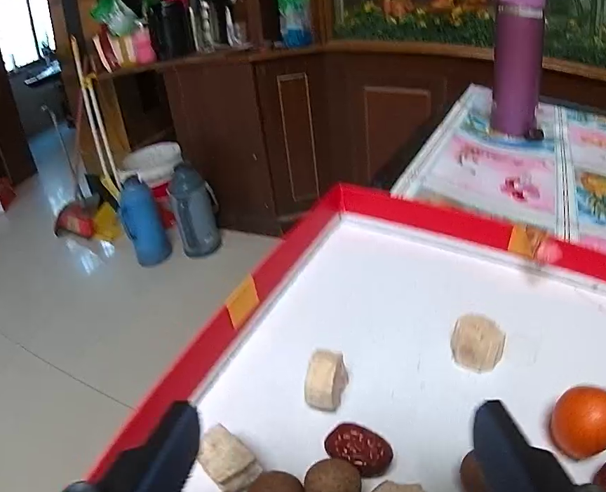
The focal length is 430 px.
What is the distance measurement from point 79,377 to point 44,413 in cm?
16.5

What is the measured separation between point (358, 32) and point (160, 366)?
3.960 feet

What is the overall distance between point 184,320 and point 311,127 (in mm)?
770

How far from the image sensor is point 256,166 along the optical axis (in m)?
1.509

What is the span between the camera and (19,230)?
6.898ft

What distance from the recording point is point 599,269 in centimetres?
22.8

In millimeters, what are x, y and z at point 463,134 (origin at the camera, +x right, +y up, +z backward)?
(180, 131, -458)

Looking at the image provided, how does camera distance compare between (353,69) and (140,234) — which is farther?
(140,234)

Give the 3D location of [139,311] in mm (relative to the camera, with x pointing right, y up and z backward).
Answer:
(-562, -212, -1391)

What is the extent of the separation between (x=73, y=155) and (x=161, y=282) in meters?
0.980

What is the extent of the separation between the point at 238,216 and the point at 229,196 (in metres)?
0.087

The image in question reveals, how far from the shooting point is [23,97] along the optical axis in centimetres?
316.9

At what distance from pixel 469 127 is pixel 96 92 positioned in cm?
170.8

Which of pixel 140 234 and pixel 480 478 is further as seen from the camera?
pixel 140 234

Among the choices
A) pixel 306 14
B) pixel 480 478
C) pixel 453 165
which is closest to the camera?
pixel 480 478

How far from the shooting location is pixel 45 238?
1.955 metres

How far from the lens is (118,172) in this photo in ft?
5.662

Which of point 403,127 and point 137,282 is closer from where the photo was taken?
point 403,127

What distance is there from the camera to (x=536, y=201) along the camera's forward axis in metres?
0.340

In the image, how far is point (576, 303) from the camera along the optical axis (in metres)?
0.225

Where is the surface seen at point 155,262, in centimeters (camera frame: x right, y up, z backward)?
(-56.8, -5.4, -159.4)

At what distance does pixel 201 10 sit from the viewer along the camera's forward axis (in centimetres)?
145.9

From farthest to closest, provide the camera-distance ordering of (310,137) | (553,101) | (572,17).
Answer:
(310,137) → (572,17) → (553,101)
